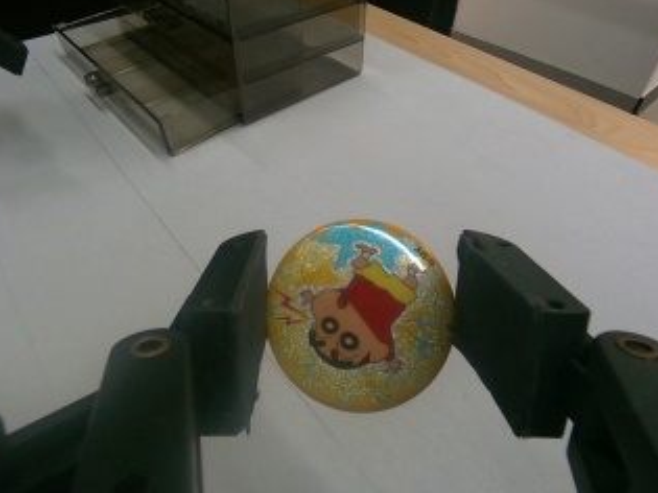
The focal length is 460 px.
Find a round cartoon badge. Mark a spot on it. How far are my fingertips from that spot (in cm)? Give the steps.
Where the fingertips would meet: at (358, 268), depth ≈ 11.2 cm
Round cartoon badge: at (358, 289), depth ≈ 8.5 cm
Ahead = object depth - fingertip depth = 8.5 - 11.2 = -2.7 cm
Right of the fingertips ≈ -0.2 cm
Down from the fingertips ≈ 0.2 cm
Distance = sqrt(ahead^2 + right^2 + down^2) = sqrt((-2.7)^2 + (-0.2)^2 + 0.2^2) = 2.7 cm
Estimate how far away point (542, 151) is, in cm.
33.9
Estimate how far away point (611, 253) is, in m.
0.270
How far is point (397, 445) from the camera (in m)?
0.197
